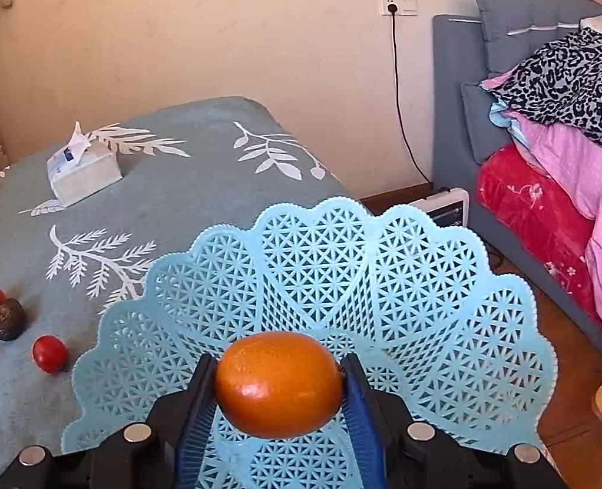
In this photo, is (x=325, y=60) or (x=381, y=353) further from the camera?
(x=325, y=60)

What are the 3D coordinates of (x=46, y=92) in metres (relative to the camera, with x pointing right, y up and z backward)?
(-0.840, 0.539, -0.922)

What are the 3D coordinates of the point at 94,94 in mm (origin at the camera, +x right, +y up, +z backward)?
(-678, 521, -1002)

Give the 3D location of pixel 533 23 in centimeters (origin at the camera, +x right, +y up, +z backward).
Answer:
(98.5, 94.3, -107.1)

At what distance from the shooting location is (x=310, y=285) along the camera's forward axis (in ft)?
0.73

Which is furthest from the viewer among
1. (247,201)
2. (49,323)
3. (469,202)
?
(469,202)

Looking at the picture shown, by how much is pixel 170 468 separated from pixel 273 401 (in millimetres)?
39

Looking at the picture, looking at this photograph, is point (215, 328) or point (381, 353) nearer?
point (381, 353)

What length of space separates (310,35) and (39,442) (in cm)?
133.8

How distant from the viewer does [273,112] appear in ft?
4.14

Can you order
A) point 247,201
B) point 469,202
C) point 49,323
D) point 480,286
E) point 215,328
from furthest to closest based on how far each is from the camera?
point 469,202 → point 247,201 → point 49,323 → point 215,328 → point 480,286

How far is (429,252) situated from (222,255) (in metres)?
0.12

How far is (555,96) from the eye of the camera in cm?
97.4

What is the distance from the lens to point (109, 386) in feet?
0.51

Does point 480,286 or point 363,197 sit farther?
point 363,197

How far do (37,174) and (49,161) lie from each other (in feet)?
0.27

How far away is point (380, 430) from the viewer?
78 millimetres

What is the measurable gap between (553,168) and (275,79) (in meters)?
1.01

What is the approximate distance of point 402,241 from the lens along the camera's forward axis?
202 millimetres

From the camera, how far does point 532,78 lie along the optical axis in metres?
1.06

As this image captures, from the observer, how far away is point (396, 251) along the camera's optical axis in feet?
0.67

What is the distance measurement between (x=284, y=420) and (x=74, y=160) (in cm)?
44.5

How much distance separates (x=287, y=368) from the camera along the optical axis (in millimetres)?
101
